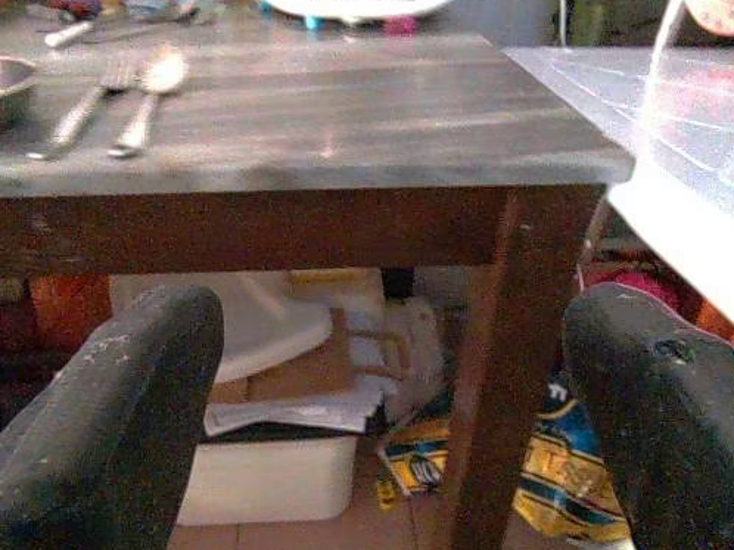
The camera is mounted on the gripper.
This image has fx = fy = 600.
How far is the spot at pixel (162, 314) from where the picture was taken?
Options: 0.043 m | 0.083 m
0.083 m
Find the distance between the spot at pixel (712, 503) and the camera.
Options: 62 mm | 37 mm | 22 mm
62 mm
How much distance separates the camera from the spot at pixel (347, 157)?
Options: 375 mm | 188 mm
375 mm
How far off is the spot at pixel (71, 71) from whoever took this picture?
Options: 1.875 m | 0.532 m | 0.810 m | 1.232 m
0.532 m
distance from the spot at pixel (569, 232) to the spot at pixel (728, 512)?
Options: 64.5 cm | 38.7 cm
38.7 cm
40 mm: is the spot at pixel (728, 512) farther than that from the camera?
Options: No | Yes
Yes
